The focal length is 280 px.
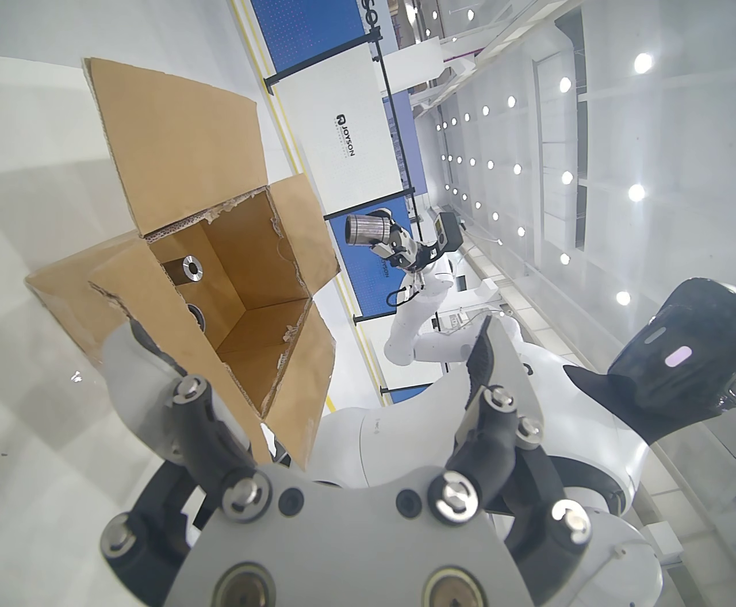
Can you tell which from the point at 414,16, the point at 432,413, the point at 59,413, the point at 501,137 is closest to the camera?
the point at 59,413

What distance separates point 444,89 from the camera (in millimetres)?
5743

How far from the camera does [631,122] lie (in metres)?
3.335

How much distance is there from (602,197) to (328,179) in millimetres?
4383

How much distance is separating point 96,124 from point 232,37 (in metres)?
2.763

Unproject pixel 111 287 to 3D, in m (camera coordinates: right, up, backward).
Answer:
(-0.165, 0.014, -0.181)

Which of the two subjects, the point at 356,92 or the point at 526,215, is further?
the point at 526,215

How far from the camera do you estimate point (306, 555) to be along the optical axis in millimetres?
48

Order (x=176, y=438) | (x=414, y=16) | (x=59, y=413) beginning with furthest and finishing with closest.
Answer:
1. (x=414, y=16)
2. (x=59, y=413)
3. (x=176, y=438)

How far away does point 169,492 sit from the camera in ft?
0.244

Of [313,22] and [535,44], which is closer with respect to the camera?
[313,22]

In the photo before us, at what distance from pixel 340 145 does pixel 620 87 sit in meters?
4.038

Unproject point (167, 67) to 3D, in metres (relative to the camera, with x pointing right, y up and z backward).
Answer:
(-0.956, 1.248, -1.313)

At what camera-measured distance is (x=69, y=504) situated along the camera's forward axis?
23.7 centimetres

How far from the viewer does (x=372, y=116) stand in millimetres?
2618

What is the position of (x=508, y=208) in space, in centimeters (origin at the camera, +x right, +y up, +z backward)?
(356.6, 227.8, -615.9)

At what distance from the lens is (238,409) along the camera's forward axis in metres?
0.287

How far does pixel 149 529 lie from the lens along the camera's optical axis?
0.209 feet

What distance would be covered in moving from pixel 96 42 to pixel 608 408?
192.4 centimetres

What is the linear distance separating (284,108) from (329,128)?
489 millimetres

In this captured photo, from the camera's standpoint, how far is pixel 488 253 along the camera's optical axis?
6.879 meters

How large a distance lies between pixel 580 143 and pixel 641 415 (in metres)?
5.711

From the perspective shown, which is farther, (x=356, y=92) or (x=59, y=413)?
(x=356, y=92)
